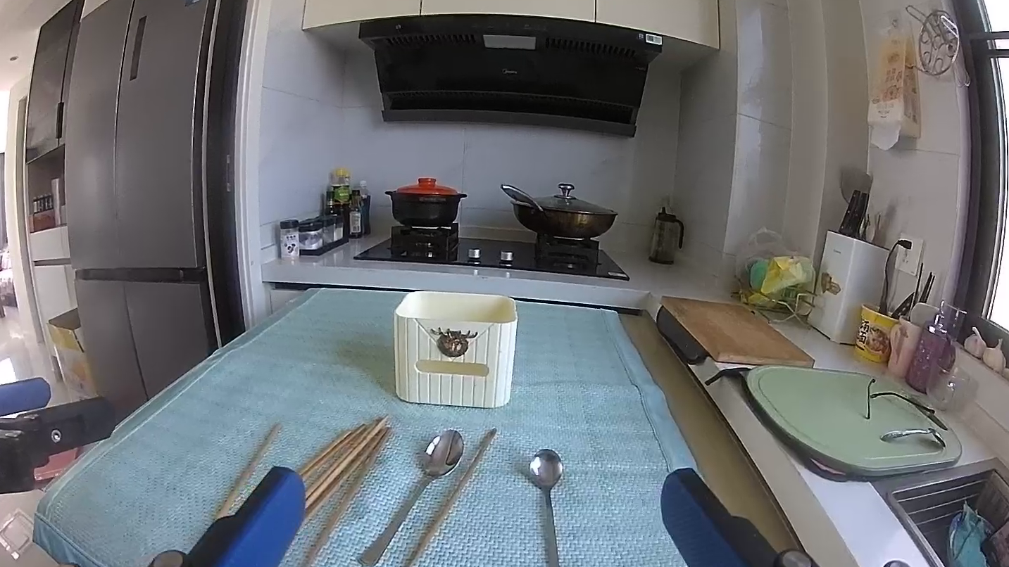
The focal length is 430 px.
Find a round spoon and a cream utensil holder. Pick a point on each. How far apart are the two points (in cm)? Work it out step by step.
Round spoon: pixel (443, 452), depth ≈ 46.1 cm
Cream utensil holder: pixel (454, 341), depth ≈ 54.7 cm
Gap in the image plane ≈ 12.1 cm
Depth gap = 54.7 - 46.1 = 8.6 cm
Straight-line distance = sqrt(gap in the image plane^2 + depth gap^2) = sqrt(12.1^2 + 8.6^2) = 14.8 cm
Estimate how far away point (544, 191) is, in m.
1.471
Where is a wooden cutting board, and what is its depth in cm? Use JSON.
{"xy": [732, 332], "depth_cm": 69.3}
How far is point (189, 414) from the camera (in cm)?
49.9
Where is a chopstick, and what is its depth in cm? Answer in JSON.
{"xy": [450, 500], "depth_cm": 41.0}
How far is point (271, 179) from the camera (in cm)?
104.2
